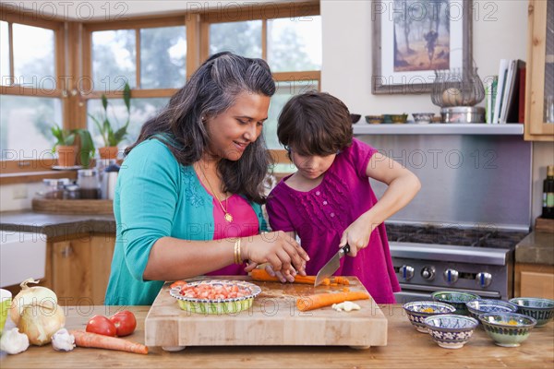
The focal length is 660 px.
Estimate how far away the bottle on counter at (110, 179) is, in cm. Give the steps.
Edges: (113, 160), (104, 199)
Physical span ≈ 24.1 cm
Apparent span = √((113 - 104)² + (199 - 160)²) = 40 px
Depth = focal length × physical span / apparent span = 660 × 24.1 / 40 = 397.7 cm
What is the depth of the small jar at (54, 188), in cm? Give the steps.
Edges: (42, 182), (70, 182)
Physical span ≈ 17.1 cm
Apparent span = 70 - 42 = 28 px
Depth = focal length × physical span / apparent span = 660 × 17.1 / 28 = 403.1 cm
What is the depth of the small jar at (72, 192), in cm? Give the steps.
Edges: (63, 192), (79, 192)
Physical span ≈ 10.2 cm
Apparent span = 79 - 63 = 16 px
Depth = focal length × physical span / apparent span = 660 × 10.2 / 16 = 420.7 cm
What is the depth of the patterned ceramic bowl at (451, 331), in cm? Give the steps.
Edges: (424, 323), (478, 323)
Physical span ≈ 12.2 cm
Apparent span = 478 - 424 = 54 px
Depth = focal length × physical span / apparent span = 660 × 12.2 / 54 = 149.1 cm
